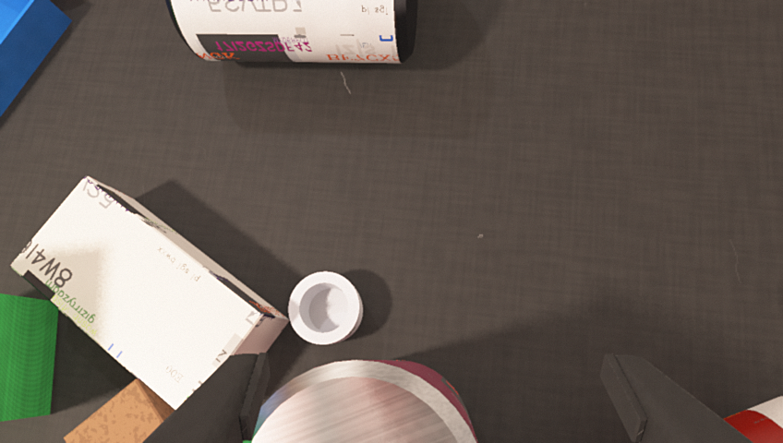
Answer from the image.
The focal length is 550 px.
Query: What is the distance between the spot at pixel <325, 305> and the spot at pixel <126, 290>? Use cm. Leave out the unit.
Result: 8.8
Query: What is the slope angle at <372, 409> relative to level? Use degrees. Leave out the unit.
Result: 0
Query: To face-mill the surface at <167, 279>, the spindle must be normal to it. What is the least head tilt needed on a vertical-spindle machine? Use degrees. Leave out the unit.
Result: 0
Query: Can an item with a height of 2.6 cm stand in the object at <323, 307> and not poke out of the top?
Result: No.
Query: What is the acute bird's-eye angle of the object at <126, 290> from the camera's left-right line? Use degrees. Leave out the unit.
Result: 36
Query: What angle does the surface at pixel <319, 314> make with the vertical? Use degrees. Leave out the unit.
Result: 90
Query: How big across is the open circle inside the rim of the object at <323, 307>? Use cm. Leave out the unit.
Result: 2.3
